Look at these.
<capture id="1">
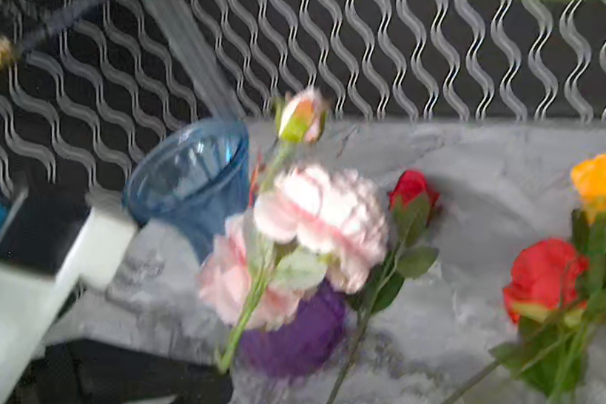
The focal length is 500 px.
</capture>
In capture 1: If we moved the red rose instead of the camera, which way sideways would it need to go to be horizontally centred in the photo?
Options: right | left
left
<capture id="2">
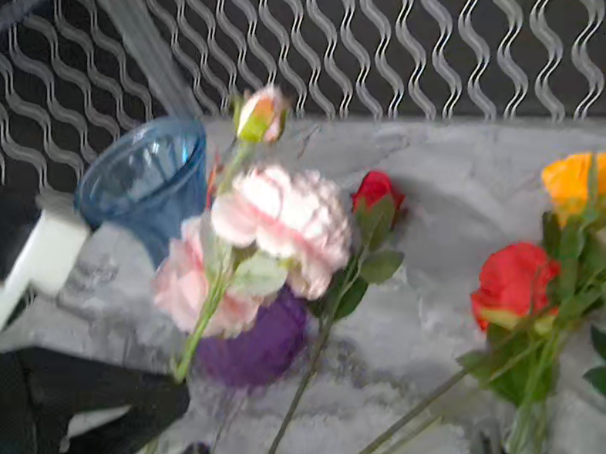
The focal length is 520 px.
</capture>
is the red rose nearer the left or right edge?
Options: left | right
right
